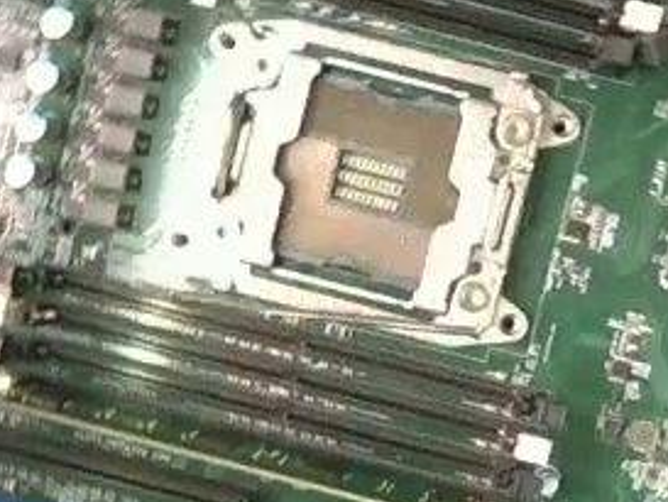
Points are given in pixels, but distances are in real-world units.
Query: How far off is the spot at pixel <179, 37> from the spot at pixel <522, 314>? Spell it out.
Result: one hundred twenty millimetres
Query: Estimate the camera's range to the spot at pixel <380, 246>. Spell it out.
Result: two hundred sixty-three millimetres
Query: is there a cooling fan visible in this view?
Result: No, no fan in view.
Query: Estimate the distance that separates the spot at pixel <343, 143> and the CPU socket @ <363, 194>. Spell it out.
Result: fifteen millimetres
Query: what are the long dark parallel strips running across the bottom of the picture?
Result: They look like memory (DIMM) slots on the motherboard.
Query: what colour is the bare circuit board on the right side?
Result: The bare board on the right is green.
